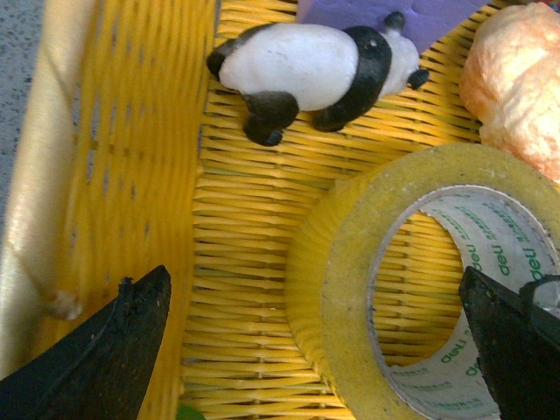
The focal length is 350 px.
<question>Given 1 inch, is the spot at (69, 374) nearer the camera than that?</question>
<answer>no</answer>
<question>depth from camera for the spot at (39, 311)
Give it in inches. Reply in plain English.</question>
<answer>Roughly 3.1 inches.</answer>
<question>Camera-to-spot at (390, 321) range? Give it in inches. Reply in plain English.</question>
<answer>The depth is 6.5 inches.</answer>
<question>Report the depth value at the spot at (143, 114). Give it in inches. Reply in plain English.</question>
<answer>4.5 inches from the camera.</answer>
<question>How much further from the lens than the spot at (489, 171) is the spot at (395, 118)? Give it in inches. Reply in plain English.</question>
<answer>The spot at (395, 118) is farther by 2.0 inches.</answer>
